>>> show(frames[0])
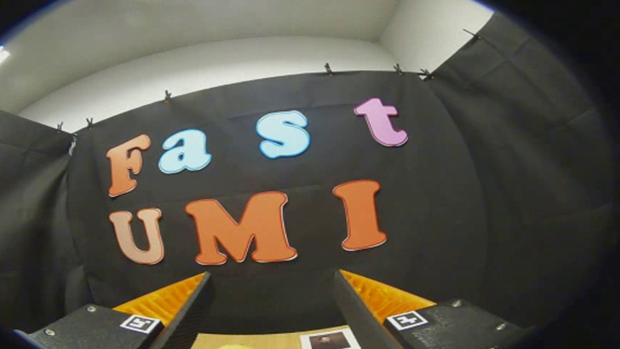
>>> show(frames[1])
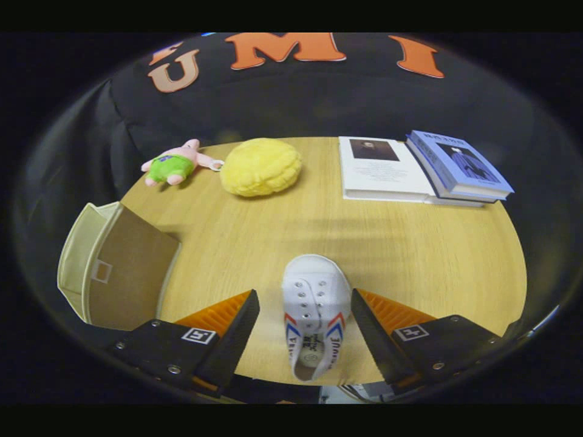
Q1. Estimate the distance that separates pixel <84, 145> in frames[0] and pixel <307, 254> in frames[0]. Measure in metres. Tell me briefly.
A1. roughly 1.050 m

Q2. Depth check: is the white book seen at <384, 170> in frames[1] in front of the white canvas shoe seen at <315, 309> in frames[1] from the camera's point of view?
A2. No

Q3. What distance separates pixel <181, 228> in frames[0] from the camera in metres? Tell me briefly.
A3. Pixel <181, 228> in frames[0] sits about 0.639 m away.

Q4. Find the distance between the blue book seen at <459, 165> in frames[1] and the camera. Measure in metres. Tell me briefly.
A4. Roughly 0.284 m from the viewpoint.

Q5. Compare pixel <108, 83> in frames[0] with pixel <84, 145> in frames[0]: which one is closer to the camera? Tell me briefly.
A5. Pixel <84, 145> in frames[0] is closer.

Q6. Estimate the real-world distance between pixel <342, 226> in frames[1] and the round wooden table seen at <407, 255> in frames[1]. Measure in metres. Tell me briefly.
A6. About 0.121 m, straight-line.

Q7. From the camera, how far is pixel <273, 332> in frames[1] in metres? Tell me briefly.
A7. Pixel <273, 332> in frames[1] sits about 0.222 m away.

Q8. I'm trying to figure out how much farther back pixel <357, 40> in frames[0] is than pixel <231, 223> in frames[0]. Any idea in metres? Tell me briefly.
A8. 0.994 m behind.

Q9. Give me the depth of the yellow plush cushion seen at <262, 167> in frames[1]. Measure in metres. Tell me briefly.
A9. Approximately 0.328 m.

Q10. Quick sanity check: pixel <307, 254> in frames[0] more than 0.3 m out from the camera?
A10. Yes

